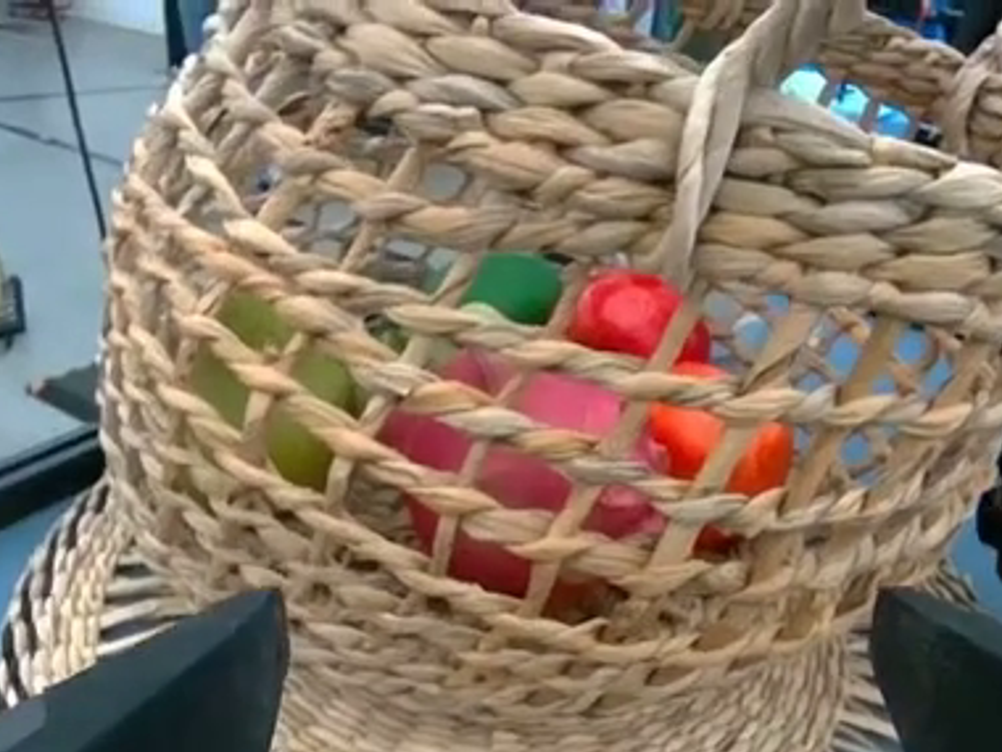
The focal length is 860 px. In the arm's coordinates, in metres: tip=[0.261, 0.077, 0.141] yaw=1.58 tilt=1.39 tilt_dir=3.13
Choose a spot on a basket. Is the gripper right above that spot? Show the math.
Basket: at (599, 449)
Spot straight below the gripper: below the picture
Error right in the picture ≈ 0.013 m
Error up in the picture ≈ 0.075 m
Picture right, in the arm's axes = (cos(yaw), sin(yaw)) = (cos(1.58), sin(1.58)) = (-0.009, 1.000)
Picture up, in the arm's axes = (-sin(yaw), cos(yaw)) = (-1.000, -0.009)
Move = error right × picture right + error up × picture up = 0.013 × (-0.009, 1.000) + 0.075 × (-1.000, -0.009) = (-0.075, 0.012) m
Target = tip + move = (0.261, 0.077) + (-0.075, 0.012) = (0.186, 0.089) m
Distance to move = √((-0.075)² + 0.012²) = 0.076 m
Lined up (within 0.02 m)? 0.076 ≥ 0.02, so no
